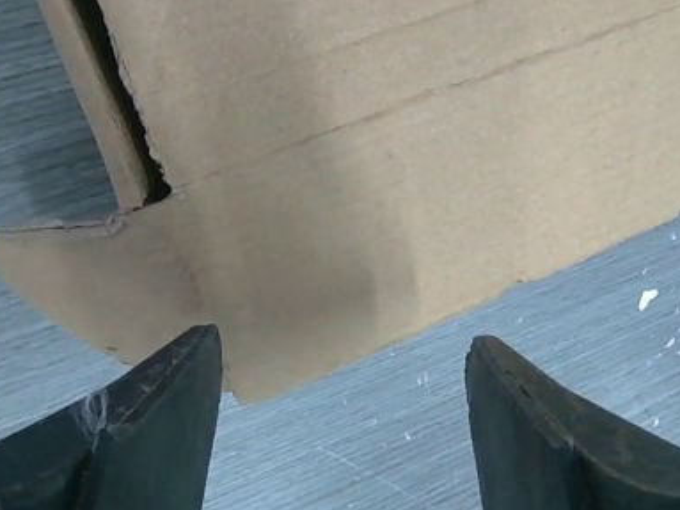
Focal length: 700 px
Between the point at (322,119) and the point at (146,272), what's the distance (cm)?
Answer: Looks like 5.0 cm.
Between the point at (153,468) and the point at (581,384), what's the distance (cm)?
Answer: Looks like 22.5 cm.
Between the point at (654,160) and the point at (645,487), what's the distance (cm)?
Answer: Looks like 13.9 cm.
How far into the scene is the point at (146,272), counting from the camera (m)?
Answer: 0.150 m.
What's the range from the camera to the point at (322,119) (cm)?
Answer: Roughly 14.5 cm from the viewpoint.
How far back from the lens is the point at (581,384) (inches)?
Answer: Somewhere near 11.2 in.
